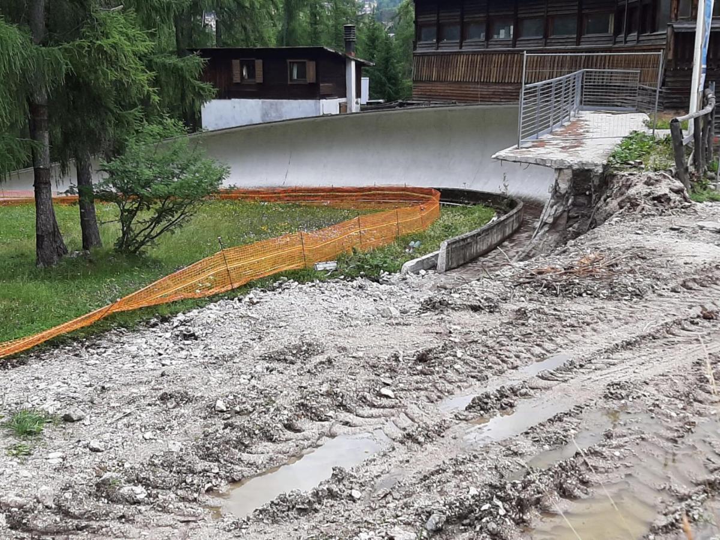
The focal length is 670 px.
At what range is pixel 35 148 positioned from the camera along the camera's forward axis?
1094 cm

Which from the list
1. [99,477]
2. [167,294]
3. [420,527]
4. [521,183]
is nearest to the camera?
[420,527]

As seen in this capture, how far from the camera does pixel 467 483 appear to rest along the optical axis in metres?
4.49

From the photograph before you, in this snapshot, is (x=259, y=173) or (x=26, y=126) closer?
(x=26, y=126)

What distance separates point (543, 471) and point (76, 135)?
10.6 meters

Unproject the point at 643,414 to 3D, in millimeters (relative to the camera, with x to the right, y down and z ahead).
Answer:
(2217, 1133, 5258)

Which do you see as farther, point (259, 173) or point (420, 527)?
point (259, 173)

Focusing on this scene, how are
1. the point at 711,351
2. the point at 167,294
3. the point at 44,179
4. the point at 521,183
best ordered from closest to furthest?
the point at 711,351 < the point at 167,294 < the point at 44,179 < the point at 521,183

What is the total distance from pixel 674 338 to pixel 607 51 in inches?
675

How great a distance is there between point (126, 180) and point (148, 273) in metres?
1.62

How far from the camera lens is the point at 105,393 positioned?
254 inches

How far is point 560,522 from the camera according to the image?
4.09 meters

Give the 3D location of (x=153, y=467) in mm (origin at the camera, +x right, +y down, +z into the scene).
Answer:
(-1535, 1468, 4992)

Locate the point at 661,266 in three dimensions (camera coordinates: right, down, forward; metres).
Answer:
(3.78, -0.05, 8.43)

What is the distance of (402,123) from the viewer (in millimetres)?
22922

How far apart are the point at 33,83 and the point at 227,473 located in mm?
7946

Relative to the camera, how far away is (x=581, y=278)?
8.40 metres

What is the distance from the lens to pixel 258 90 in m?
29.7

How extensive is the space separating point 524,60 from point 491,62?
483 inches

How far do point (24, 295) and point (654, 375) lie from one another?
8.50m

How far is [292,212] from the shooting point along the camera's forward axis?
765 inches

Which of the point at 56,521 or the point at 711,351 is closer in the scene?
the point at 56,521

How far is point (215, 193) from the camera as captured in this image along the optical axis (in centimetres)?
1272
